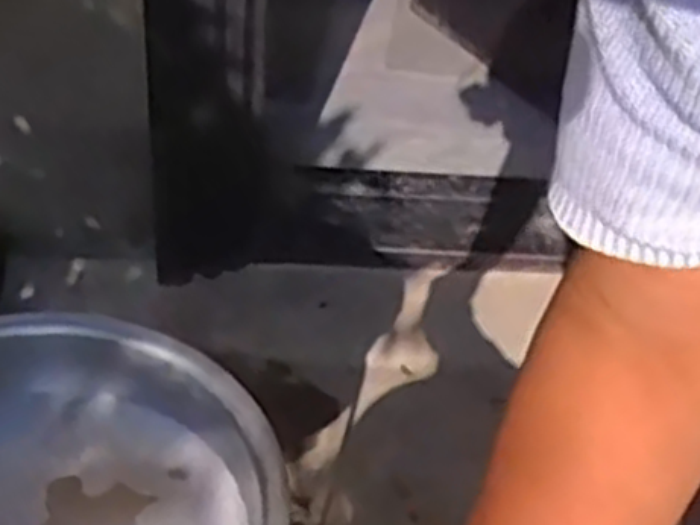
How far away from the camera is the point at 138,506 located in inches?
29.48

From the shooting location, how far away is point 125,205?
5.152 feet

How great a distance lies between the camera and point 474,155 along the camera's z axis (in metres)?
1.910

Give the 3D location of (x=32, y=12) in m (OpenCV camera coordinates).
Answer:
(-0.424, -0.326, 1.380)

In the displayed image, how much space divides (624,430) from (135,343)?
1.643ft

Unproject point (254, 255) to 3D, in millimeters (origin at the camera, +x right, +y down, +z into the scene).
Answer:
(-155, -8, 1623)

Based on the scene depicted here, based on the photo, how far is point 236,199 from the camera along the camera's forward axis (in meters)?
1.572

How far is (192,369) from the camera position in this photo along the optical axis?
0.784 meters

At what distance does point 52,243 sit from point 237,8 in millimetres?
499

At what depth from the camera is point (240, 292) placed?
159.6cm

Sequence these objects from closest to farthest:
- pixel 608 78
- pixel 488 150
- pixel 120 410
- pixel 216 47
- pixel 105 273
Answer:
pixel 608 78 < pixel 120 410 < pixel 216 47 < pixel 105 273 < pixel 488 150

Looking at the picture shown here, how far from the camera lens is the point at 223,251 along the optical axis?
1.604 metres

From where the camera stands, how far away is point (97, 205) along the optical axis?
1564 mm

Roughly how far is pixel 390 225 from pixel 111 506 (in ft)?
3.268

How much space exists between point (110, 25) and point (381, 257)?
54.7 cm

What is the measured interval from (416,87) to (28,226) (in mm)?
851

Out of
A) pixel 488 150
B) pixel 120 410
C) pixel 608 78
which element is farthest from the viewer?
pixel 488 150

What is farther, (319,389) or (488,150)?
(488,150)

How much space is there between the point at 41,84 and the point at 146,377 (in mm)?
778

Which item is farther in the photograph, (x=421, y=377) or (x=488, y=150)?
(x=488, y=150)

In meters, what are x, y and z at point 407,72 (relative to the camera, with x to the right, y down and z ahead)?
(0.106, -0.369, 2.118)

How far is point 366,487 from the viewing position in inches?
53.87
